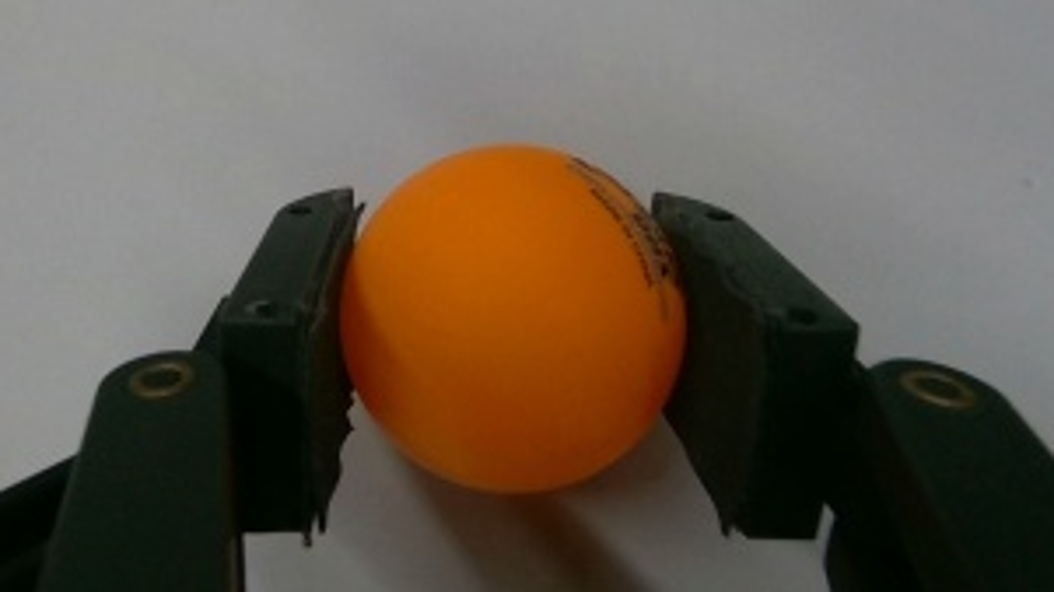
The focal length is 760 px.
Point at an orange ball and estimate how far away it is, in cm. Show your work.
Position in the image: (512, 306)
Edge pixels: (512, 148), (512, 492)
Apparent span = 492 - 148 = 344 px
True span ≈ 3.2 cm
Distance = focal length · true span / apparent span = 760 · 3.2 / 344 = 7.1 cm
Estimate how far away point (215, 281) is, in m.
0.124
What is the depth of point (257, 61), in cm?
14.7
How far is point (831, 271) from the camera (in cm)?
11.9
